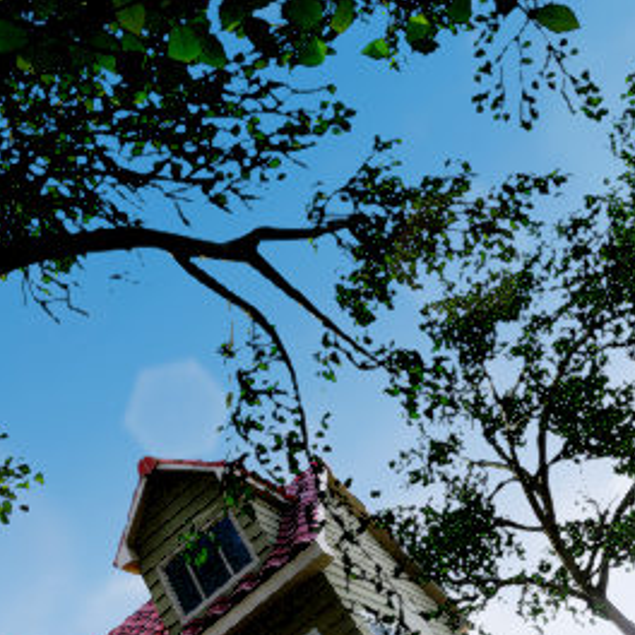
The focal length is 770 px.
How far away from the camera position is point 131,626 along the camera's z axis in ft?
49.6

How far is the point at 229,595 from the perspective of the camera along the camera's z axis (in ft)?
37.8

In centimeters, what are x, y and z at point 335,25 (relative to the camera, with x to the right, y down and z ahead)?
(6, -103, 276)

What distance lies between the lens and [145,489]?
41.9ft

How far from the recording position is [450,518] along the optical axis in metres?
21.1

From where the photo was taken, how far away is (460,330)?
18.7 m

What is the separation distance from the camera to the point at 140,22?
250cm

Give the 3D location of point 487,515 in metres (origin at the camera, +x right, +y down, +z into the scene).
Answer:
(4.97, 5.94, 22.79)

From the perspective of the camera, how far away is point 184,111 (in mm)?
7650

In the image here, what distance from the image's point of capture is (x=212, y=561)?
11957 mm

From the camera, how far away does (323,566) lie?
437 inches
